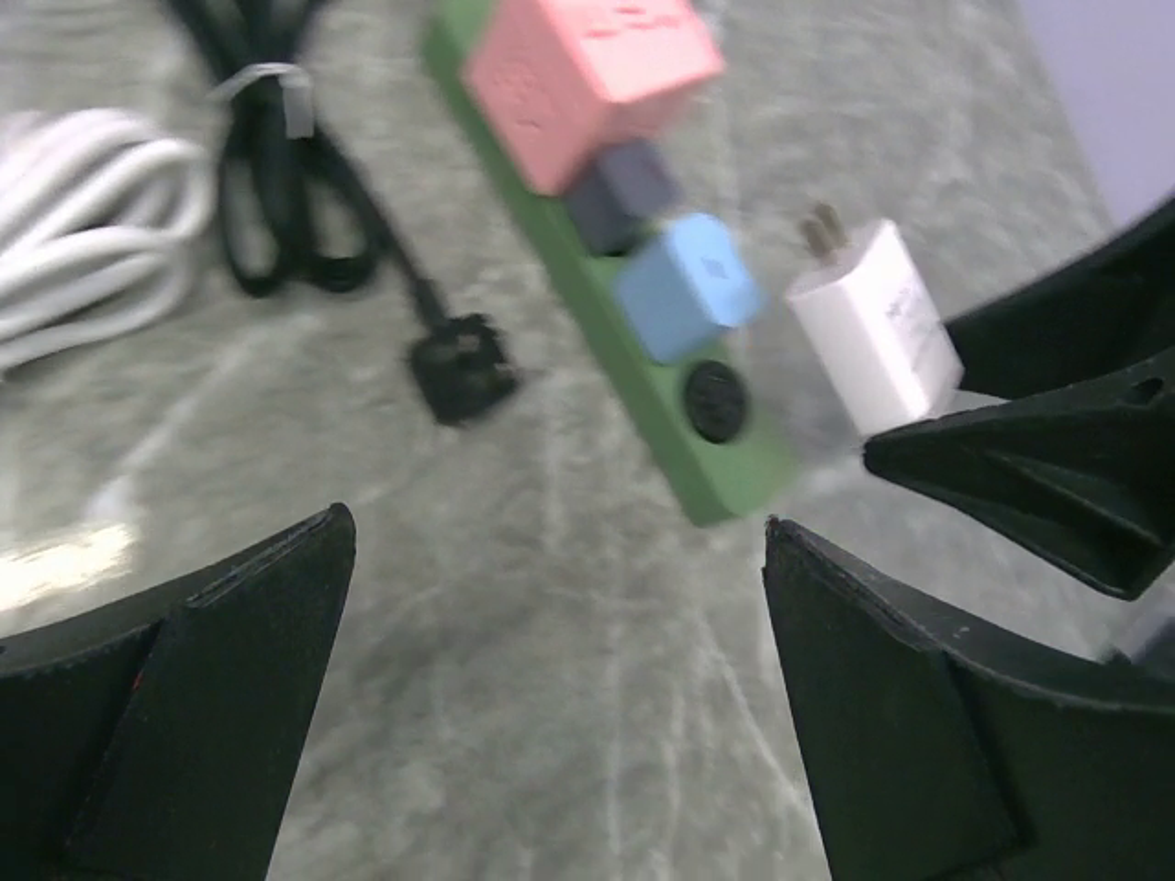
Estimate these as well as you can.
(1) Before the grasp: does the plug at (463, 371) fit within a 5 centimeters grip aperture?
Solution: yep
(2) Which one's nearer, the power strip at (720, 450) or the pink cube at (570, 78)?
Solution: pink cube
